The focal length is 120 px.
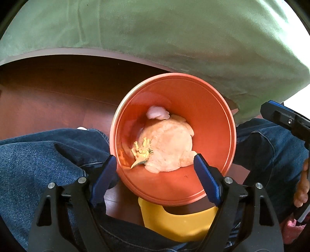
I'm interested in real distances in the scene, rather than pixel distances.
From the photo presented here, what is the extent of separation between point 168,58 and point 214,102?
0.426 feet

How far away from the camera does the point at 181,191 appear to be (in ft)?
0.709

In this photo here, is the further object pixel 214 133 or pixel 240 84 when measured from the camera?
pixel 214 133

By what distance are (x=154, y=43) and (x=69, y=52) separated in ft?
0.747

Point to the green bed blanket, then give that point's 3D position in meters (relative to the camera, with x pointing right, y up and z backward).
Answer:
(155, 34), at (-0.001, 0.143, -0.147)

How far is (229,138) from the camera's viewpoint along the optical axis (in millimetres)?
224

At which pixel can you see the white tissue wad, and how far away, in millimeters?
(157,113), 320 millimeters

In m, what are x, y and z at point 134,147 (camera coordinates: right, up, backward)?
(-0.054, -0.056, -0.298)

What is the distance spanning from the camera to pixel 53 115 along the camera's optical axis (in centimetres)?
38.5

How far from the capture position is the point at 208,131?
0.291 meters

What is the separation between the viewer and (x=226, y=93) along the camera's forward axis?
0.837ft

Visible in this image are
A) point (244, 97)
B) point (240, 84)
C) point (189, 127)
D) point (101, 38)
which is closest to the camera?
point (101, 38)

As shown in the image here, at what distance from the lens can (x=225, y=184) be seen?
0.212 feet

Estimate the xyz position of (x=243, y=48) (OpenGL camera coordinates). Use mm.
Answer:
(134, 118, -113)

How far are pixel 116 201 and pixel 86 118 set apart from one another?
36.2 centimetres

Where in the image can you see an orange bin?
[222,120]

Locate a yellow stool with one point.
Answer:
[178, 223]

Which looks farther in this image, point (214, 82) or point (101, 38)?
point (214, 82)

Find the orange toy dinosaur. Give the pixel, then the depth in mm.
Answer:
[142, 151], 284 mm

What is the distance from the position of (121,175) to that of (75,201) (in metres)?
0.112

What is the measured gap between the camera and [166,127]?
0.340m

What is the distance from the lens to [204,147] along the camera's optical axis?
301 millimetres
